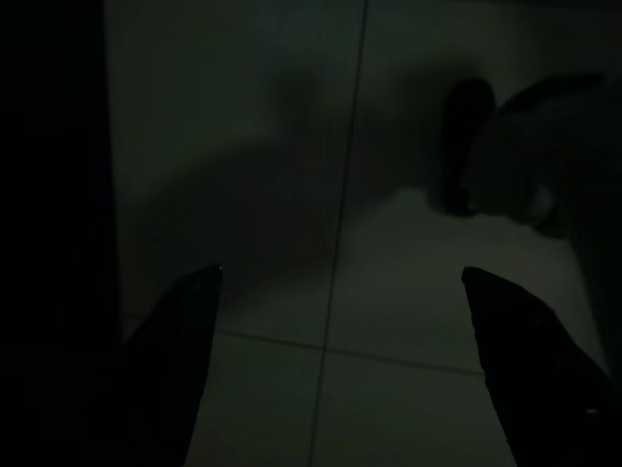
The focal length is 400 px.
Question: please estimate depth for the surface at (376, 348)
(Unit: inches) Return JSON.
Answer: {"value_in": 25.0}

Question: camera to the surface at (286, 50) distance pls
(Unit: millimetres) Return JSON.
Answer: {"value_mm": 517}

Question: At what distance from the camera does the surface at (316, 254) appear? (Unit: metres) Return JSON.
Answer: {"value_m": 0.596}

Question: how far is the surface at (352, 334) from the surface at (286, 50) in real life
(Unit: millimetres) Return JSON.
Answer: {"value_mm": 425}

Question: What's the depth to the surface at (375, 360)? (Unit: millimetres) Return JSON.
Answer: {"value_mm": 639}

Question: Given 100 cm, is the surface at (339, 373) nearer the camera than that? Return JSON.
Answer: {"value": true}

